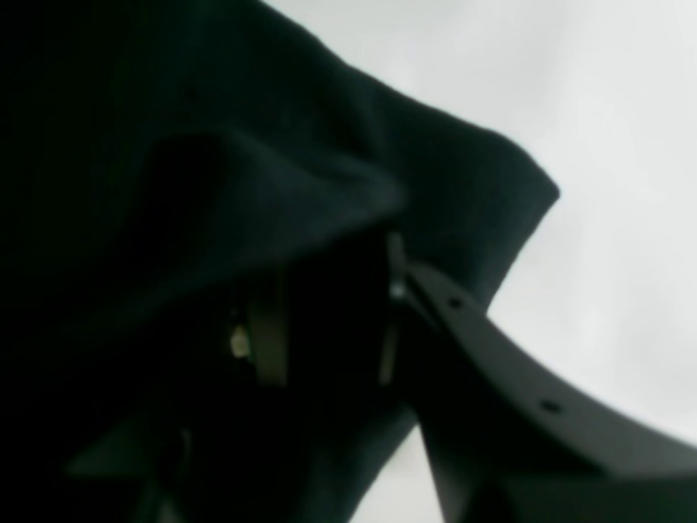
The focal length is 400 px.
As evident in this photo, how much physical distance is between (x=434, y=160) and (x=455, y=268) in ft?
0.110

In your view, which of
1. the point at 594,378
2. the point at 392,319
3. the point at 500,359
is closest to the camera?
the point at 500,359

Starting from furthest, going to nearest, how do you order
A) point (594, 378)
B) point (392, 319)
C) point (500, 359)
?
point (594, 378)
point (392, 319)
point (500, 359)

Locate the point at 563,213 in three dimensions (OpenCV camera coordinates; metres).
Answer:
(0.069, -0.016, 0.132)

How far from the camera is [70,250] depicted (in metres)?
0.121

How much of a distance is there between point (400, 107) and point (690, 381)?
124 millimetres

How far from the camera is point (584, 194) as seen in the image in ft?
0.436

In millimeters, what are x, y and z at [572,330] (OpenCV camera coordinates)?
(71, 22, 132)

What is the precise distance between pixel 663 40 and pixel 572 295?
0.086m

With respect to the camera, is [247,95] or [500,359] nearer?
[500,359]

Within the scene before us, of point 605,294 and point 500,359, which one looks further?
point 605,294

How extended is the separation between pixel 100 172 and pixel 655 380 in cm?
18.8

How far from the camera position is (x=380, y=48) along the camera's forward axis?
0.451ft

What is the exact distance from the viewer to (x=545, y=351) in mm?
132

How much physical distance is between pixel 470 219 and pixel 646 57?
0.263 ft

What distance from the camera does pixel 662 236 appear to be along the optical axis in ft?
0.431

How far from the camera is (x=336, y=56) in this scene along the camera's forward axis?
12.8 centimetres

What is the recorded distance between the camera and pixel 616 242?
13.2cm

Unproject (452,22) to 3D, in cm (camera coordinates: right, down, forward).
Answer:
(3.5, -8.1, 13.7)

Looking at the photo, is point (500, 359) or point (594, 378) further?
point (594, 378)

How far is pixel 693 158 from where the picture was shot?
13.1 centimetres

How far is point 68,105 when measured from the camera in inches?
4.78

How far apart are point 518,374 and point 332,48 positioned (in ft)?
0.385
